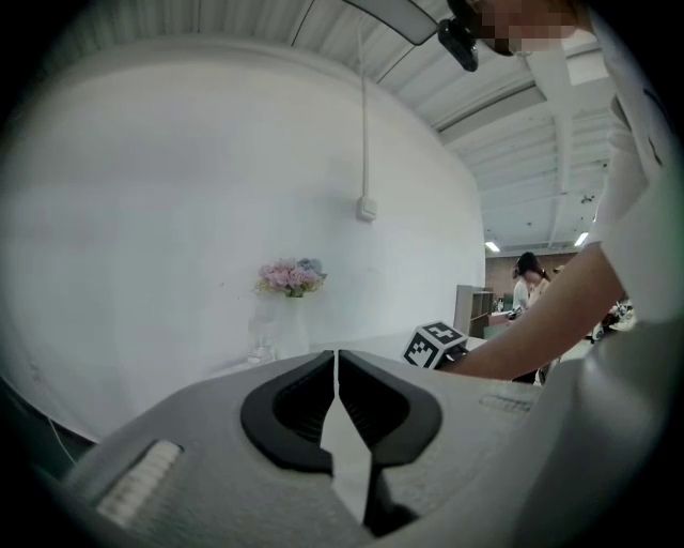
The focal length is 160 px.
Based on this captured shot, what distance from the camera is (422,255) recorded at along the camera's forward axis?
0.909 m

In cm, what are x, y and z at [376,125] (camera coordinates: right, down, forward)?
(24.3, -89.6, 77.4)

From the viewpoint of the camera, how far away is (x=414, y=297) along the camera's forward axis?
867 millimetres

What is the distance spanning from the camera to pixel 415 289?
871 millimetres

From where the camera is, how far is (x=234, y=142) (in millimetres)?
446

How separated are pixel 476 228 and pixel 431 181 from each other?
1.009 metres

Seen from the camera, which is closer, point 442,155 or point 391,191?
point 391,191

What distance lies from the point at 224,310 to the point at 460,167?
7.800ft

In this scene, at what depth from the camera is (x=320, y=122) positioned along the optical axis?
0.605 m

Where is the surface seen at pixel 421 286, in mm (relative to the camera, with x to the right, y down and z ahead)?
(506, 85, 901)

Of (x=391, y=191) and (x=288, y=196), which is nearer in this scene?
(x=288, y=196)

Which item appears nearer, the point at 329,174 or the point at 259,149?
the point at 259,149

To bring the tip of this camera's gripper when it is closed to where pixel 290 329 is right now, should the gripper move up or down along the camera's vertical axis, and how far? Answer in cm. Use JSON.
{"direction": "down", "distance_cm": 11.0}

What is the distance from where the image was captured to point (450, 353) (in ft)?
0.670

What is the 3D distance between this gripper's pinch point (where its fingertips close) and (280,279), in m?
0.327

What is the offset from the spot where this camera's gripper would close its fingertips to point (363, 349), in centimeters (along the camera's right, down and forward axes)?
(9.5, 24.2, 46.8)

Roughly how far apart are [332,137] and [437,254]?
947 millimetres

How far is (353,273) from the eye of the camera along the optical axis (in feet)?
2.210

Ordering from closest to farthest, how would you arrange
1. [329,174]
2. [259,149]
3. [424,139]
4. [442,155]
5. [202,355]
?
[202,355]
[259,149]
[329,174]
[424,139]
[442,155]

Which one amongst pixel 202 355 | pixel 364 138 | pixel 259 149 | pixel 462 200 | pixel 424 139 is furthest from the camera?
pixel 462 200

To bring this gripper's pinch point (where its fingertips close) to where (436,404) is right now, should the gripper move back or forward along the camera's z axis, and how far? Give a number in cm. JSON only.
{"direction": "back", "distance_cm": 6.3}

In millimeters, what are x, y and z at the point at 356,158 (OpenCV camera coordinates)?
(95, -555, 696)

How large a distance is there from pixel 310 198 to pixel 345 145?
37.2cm

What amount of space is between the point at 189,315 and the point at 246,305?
0.624 feet

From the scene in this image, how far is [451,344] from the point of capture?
0.637ft

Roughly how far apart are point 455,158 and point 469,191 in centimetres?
40.4

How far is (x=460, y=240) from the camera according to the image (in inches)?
47.55
